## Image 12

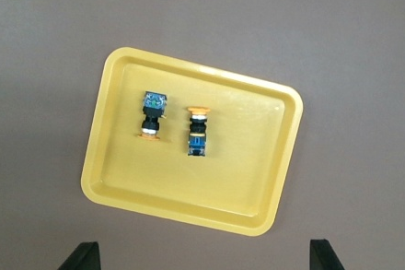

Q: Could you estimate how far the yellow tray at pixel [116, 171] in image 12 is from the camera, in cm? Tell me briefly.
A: 61.6 centimeters or so.
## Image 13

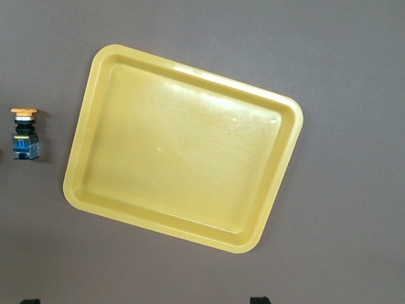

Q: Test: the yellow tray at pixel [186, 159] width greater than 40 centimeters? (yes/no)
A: No
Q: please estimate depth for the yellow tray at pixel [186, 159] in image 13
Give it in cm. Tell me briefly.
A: 57.9 centimeters from the camera.
